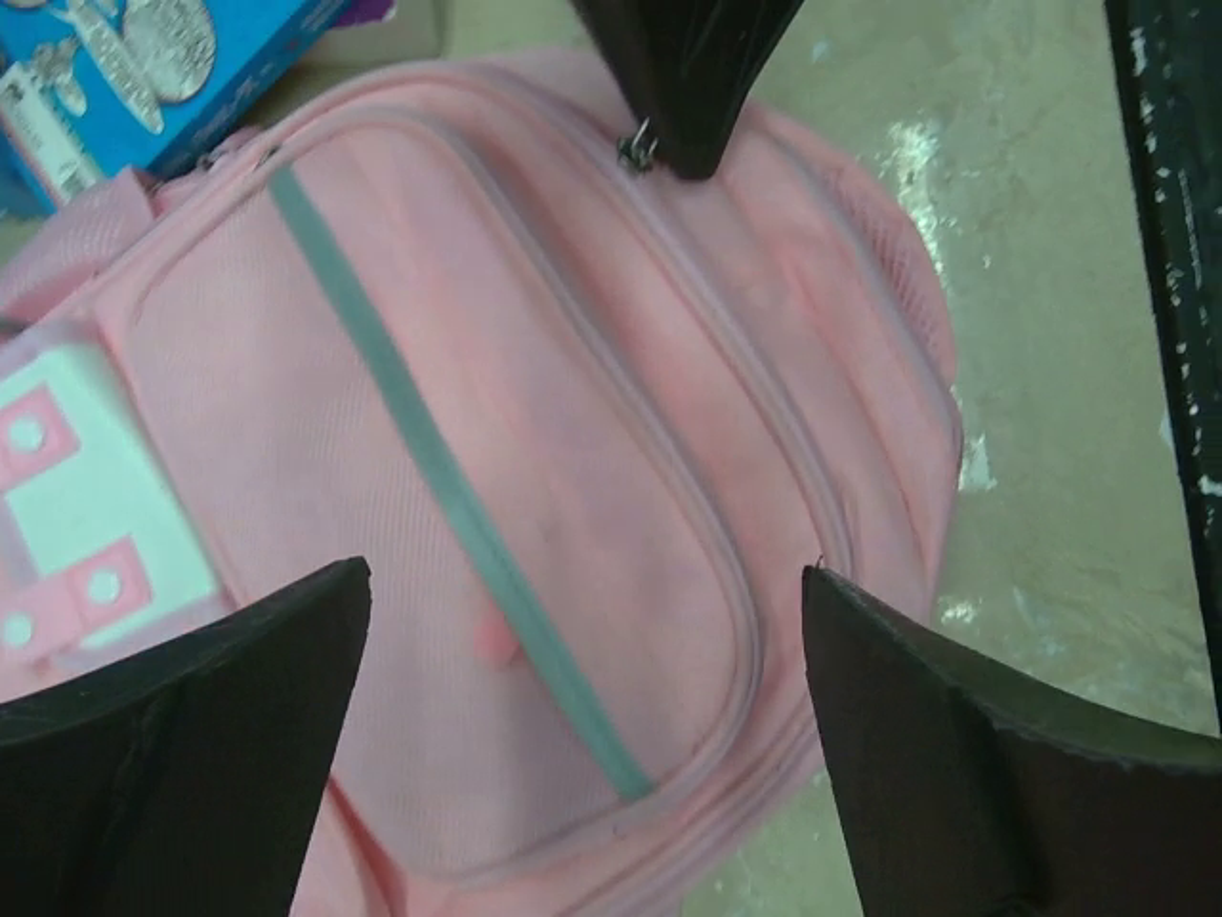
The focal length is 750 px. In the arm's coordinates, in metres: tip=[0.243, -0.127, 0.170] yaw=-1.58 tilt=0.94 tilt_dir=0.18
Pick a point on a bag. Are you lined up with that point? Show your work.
Bag: pixel (587, 396)
Where the gripper would land if lowered vertically: (643, 569)
Gap right in the picture: about -0.015 m
Gap up in the picture: about 0.048 m
Picture right, in the arm's axes = (cos(yaw), sin(yaw)) = (cos(-1.58), sin(-1.58)) = (-0.009, -1.000)
Picture up, in the arm's axes = (-sin(yaw), cos(yaw)) = (1.000, -0.009)
Move = gap right * picture right + gap up * picture up = -0.015 * (-0.009, -1.000) + 0.048 * (1.000, -0.009) = (0.048, 0.015) m
Target = tip + move = (0.243, -0.127) + (0.048, 0.015) = (0.291, -0.112) m
Distance to move = sqrt(0.048^2 + 0.015^2) = 0.050 m
Lined up (within 0.02 m)? 0.050 >= 0.02, so no
